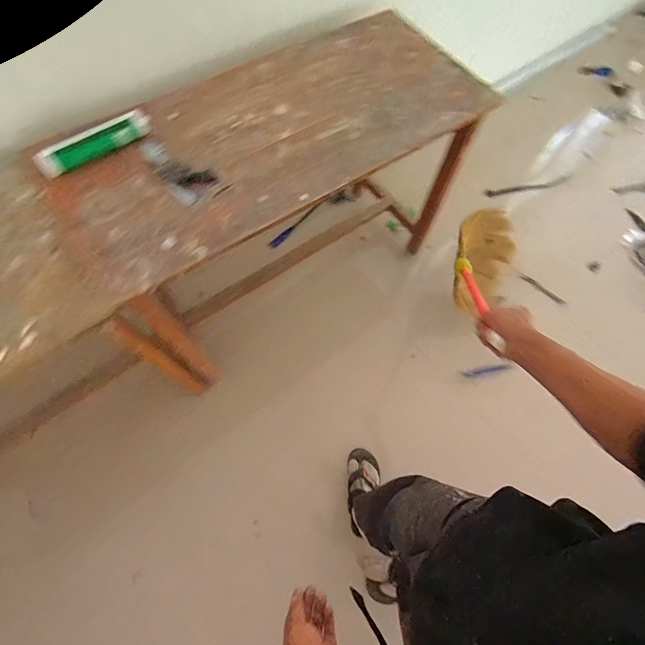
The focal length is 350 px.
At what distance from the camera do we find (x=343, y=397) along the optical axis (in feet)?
5.14

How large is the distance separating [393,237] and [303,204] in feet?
2.95

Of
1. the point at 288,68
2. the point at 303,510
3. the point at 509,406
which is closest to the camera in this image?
the point at 288,68

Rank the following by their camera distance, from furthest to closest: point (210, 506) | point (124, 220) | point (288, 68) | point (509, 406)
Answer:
point (210, 506), point (509, 406), point (288, 68), point (124, 220)

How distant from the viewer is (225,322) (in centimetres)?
147.4

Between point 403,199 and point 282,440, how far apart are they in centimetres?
112.8

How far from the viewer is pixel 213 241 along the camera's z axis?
719mm

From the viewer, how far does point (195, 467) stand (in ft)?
4.51

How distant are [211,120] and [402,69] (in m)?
0.56

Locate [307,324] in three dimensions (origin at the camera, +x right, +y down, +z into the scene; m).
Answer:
(-0.066, 0.012, 1.582)

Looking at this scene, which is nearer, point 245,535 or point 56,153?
point 56,153

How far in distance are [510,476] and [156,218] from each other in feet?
4.53

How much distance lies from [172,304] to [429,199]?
1.03 metres

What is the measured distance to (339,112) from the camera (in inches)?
33.03

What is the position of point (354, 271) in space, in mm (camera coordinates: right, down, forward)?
(146, -229, 1577)

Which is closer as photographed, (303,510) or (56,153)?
(56,153)

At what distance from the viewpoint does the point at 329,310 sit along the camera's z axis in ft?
5.19

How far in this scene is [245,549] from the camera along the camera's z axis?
1.35 m

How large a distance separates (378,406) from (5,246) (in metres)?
1.29

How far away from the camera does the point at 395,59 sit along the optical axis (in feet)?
3.27

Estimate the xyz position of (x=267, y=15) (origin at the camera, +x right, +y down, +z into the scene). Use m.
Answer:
(-0.167, -0.939, 1.086)

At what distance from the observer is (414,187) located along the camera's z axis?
1.30 meters
